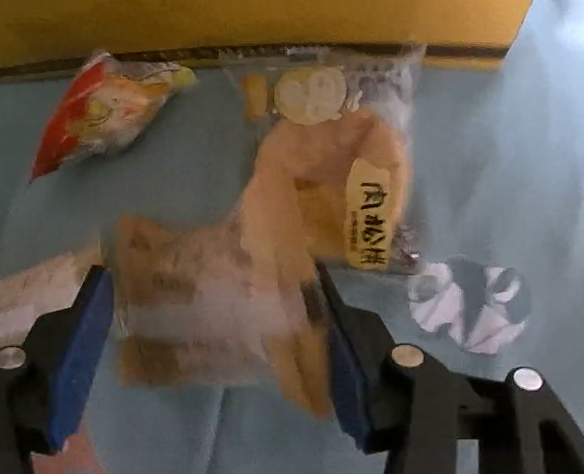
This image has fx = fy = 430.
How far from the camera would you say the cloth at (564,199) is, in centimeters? approximately 14.4 cm
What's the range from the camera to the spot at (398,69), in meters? approximately 0.133 m
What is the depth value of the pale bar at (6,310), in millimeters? approximately 143 mm
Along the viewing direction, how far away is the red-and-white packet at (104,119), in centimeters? approximately 14.0 cm
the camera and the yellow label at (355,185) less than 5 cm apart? nope
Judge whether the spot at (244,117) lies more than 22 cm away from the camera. nope
